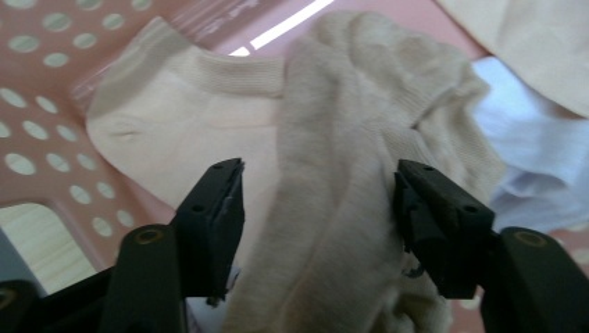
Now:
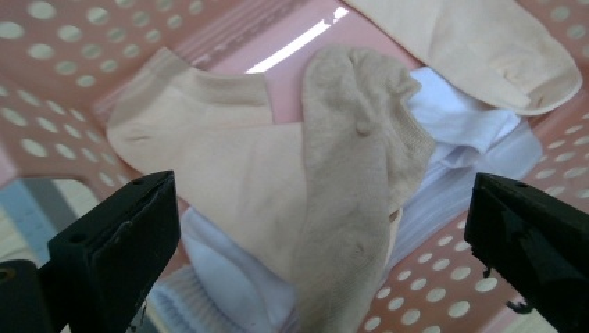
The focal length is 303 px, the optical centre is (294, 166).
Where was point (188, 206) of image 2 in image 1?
hidden
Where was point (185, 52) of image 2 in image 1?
[185, 23]
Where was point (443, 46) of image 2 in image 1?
[518, 30]
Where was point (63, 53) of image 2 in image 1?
[14, 23]
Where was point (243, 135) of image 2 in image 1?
[255, 136]
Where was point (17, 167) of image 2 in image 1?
out of view
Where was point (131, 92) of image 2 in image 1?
[116, 74]
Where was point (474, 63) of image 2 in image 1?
[557, 54]
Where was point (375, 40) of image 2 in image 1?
[429, 18]
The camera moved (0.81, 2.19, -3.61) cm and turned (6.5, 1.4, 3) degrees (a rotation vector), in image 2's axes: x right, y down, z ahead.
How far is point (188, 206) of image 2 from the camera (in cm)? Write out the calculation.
Match in image 1: hidden, so can't triangulate
Estimated depth ≈ 17.8 cm
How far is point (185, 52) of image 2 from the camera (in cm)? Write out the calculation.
Match in image 1: (185, 23)
Lens distortion: small
Corrected for the turn = (185, 23) rotated by (-6.5, -1.4, -3) degrees = (175, 68)
Shift in y = 68 - 52 = 16 px
Pixels from centre = 68 - 166 = -98 px
Depth = (focal length · move down - pixels from centre · move ahead) / shift = (303 · 2.19 - (-98) · (-3.61)) / 16 = (663.57 - 353.78) / 16 = 309.79 / 16 = 19.4 cm
